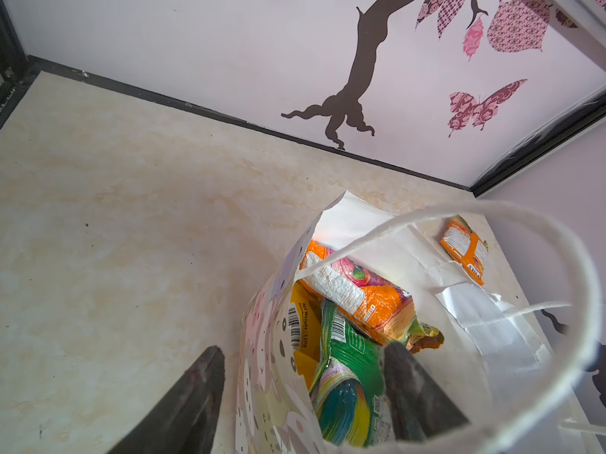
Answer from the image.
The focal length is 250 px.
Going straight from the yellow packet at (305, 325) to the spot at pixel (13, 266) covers 339 millimetres.
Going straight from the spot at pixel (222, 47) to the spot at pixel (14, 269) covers 432 millimetres.
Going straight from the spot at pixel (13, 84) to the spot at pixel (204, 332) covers 488 millimetres.
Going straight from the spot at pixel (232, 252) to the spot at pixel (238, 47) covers 353 millimetres.
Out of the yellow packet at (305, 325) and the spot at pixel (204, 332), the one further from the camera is the spot at pixel (204, 332).
